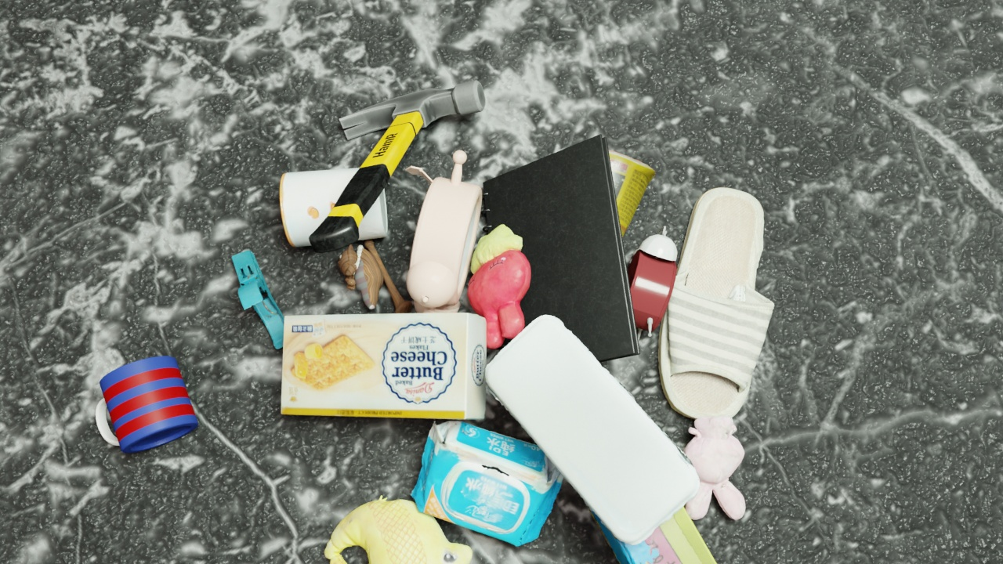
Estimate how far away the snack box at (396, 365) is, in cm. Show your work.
Endpoints: (282, 362), (486, 362)
Actual size ≈ 20.8 cm
Apparent size = 486 − 282 = 204 px
Focal length ≈ 720 px
Distance = focal length × actual size / apparent size = 720 × 20.8 / 204 = 73.4 cm
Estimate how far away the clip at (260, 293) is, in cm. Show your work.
Endpoints: (236, 254), (280, 349)
Actual size ≈ 11.4 cm
Apparent size = √((280 − 236)² + (349 − 254)²) = 105 px
Distance = focal length × actual size / apparent size = 720 × 11.4 / 105 = 78.2 cm
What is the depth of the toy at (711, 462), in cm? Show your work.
Endpoints: (728, 417), (730, 518)
Actual size ≈ 10.7 cm
Apparent size = √((730 − 728)² + (518 − 417)²) = 101 px
Distance = focal length × actual size / apparent size = 720 × 10.7 / 101 = 76.3 cm
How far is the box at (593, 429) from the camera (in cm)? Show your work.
Endpoints: (510, 339), (668, 519)
Actual size ≈ 21.5 cm
Apparent size = √((668 − 510)² + (519 − 339)²) = 240 px
Distance = focal length × actual size / apparent size = 720 × 21.5 / 240 = 64.5 cm
